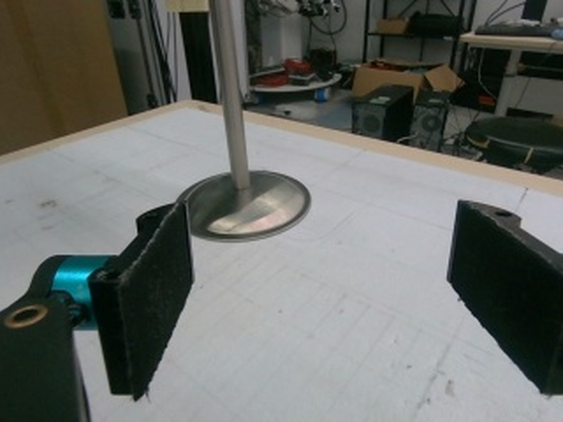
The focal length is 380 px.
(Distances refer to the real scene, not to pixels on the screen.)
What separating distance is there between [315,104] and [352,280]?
9.297 ft

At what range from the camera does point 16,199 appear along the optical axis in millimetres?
446

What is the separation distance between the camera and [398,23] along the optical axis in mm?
3017

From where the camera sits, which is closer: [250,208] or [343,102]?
[250,208]

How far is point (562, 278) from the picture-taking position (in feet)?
0.211

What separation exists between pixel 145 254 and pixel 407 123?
2051 millimetres

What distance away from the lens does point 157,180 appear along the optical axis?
1.555 feet

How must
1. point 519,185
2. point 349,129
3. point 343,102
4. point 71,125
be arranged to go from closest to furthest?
point 519,185, point 71,125, point 349,129, point 343,102

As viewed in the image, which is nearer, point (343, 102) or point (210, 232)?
point (210, 232)

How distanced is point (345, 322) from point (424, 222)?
155mm

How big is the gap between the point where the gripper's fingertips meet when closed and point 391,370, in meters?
0.164

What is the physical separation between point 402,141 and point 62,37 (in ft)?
5.369

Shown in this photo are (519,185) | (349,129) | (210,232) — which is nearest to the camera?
(210,232)

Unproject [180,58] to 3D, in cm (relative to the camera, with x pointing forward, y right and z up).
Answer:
(144.2, -38.3, 57.6)

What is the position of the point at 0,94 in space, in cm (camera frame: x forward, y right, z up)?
(155.3, -115.0, 48.0)

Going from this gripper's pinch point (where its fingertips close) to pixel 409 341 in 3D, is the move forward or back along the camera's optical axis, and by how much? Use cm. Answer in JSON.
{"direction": "forward", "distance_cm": 14.0}

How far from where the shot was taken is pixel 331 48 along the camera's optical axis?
3.417m

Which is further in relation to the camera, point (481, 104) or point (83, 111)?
point (481, 104)

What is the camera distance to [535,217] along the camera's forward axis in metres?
0.372

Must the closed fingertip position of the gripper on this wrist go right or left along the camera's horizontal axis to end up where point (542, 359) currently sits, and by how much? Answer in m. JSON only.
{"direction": "right", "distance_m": 0.039}

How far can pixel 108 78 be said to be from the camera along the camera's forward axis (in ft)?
6.344

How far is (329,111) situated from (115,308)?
286.1 centimetres

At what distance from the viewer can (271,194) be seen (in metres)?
0.411

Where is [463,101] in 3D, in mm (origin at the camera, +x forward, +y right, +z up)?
(2605, 1246, 753)

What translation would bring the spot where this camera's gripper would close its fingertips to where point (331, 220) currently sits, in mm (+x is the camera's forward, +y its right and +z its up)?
(269, 41, -3)

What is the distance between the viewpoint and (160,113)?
0.772 metres

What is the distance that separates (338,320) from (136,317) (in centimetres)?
21.9
